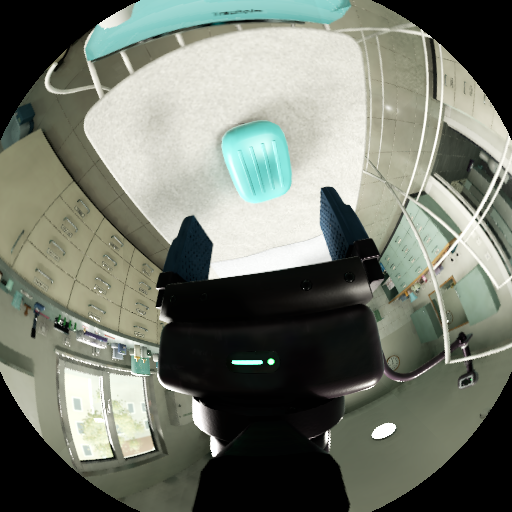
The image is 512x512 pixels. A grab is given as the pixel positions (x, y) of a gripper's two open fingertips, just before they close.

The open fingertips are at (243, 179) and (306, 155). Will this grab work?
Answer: No

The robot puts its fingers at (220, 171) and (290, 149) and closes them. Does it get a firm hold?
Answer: Yes

